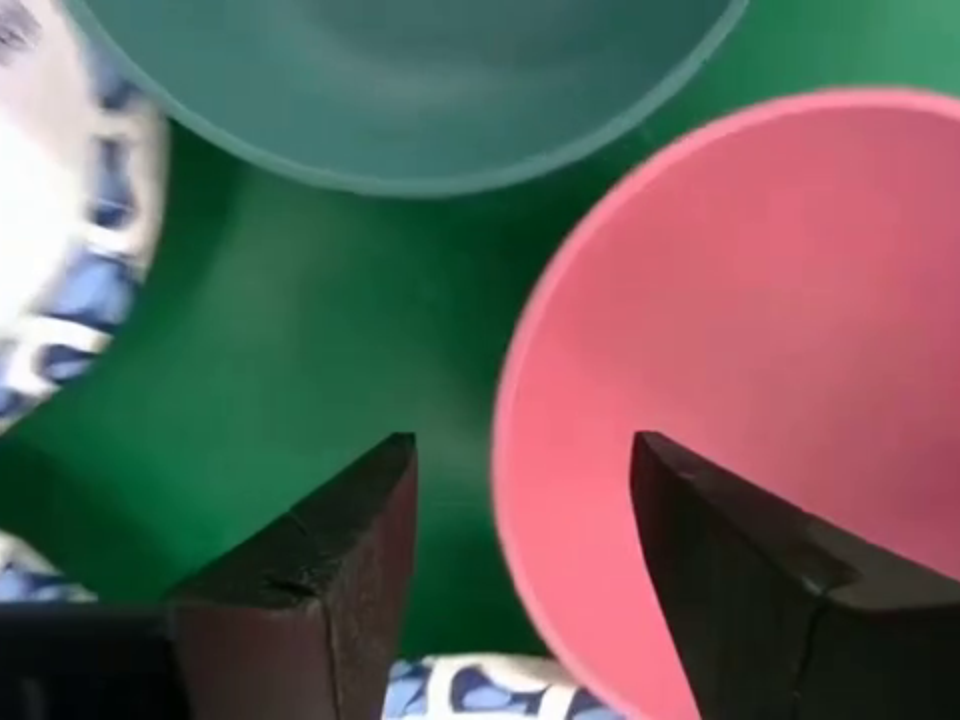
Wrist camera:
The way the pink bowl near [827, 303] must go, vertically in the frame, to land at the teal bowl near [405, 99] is up.
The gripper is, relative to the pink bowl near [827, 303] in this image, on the left.
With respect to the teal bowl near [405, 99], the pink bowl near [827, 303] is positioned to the right in the frame.
